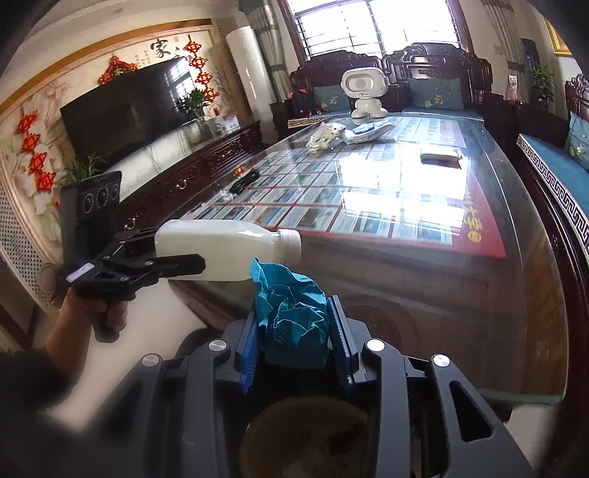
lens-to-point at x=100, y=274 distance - 14 centimetres
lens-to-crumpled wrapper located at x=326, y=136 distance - 71 centimetres
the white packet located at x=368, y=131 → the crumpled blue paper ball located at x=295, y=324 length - 79 centimetres
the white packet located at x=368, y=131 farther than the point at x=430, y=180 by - 27 centimetres
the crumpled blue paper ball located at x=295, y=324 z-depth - 10 centimetres
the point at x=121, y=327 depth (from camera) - 21 centimetres
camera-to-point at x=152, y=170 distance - 186 centimetres
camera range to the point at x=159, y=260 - 17 centimetres
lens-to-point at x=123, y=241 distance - 20 centimetres
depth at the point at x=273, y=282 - 12 centimetres
